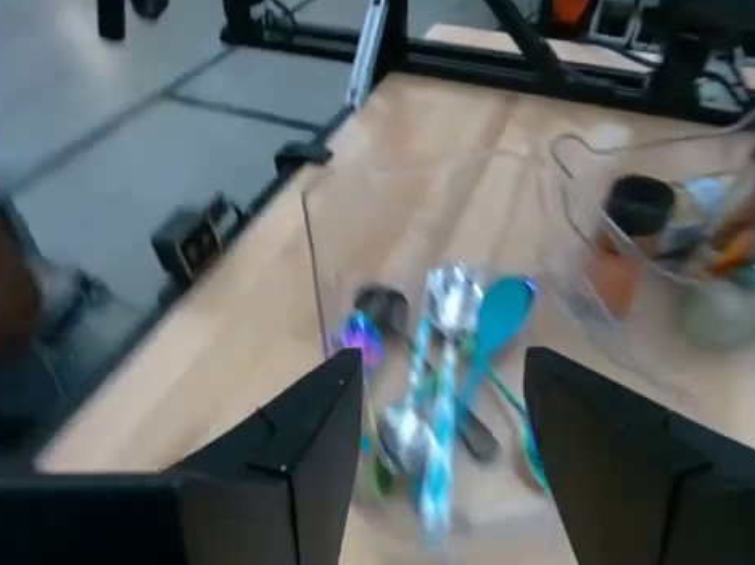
Prompt: With depth held fixed, what translation aligns the gripper with the spoons @ column 446, row 408? Use a full sentence.
Response: In the plane at right angles to the fingers, the tool must move to align with the spoons @ column 446, row 408 by 0.024 m right and 0.144 m down.

Prompt: How far forward, along the gripper's axis, is the spoons @ column 446, row 408 from the tips of the jaws? Use a full sentence.
Response: The approach depth from the fingertips to the spoons @ column 446, row 408 is about 0.193 m.

